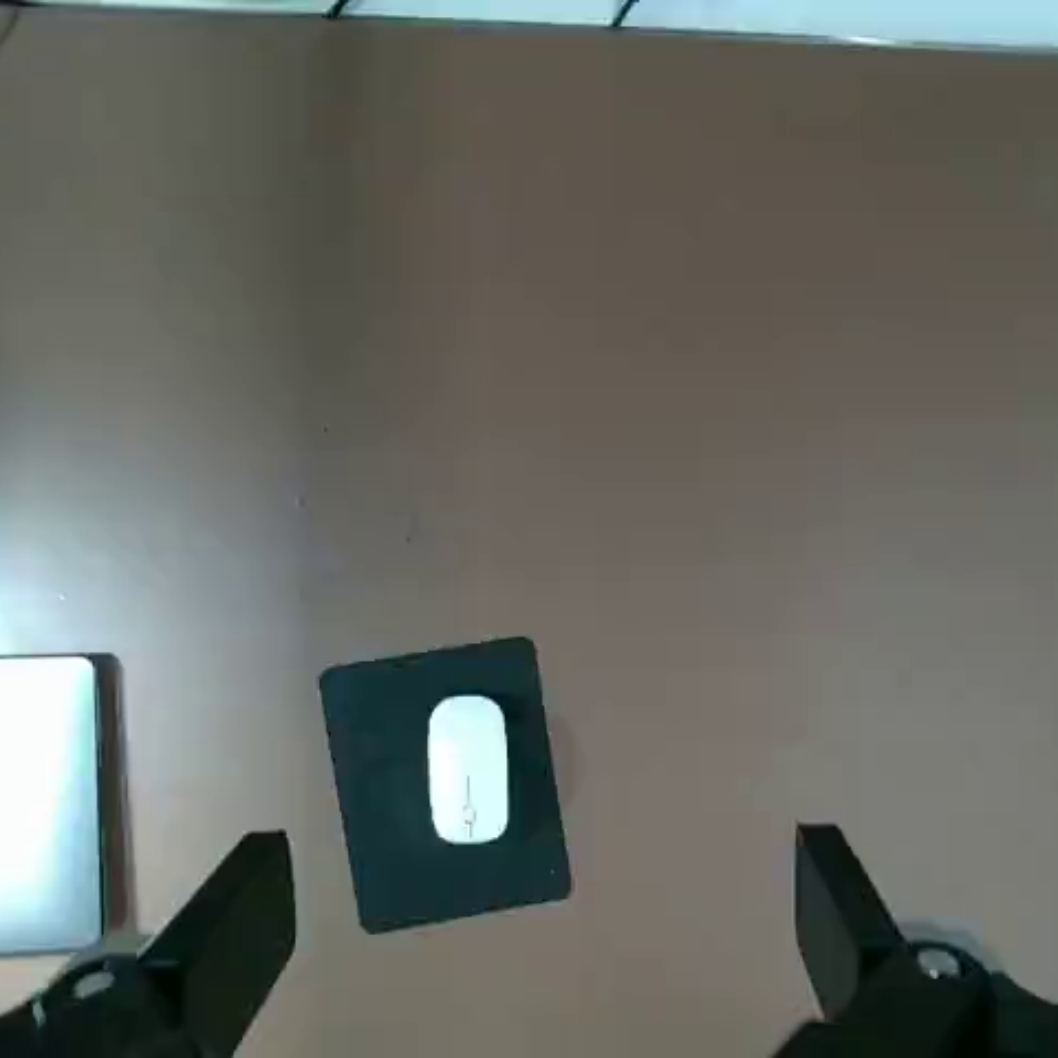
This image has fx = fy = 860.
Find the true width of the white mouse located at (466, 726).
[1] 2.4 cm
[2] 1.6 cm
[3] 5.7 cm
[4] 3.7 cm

[3] 5.7 cm

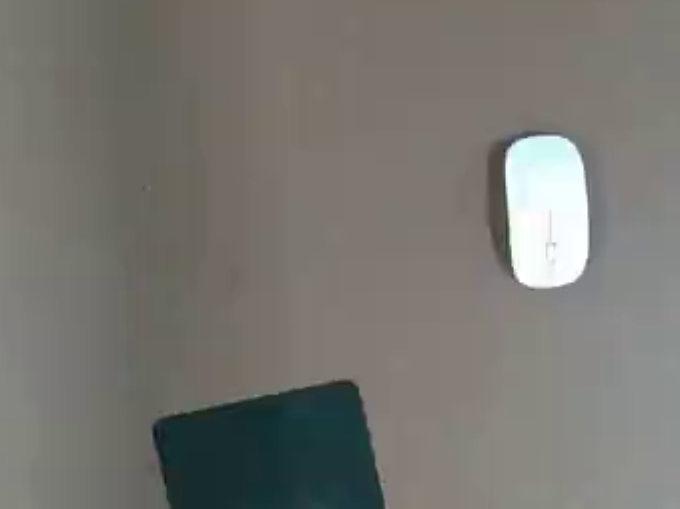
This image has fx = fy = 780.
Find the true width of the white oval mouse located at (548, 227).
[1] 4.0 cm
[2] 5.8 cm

[2] 5.8 cm

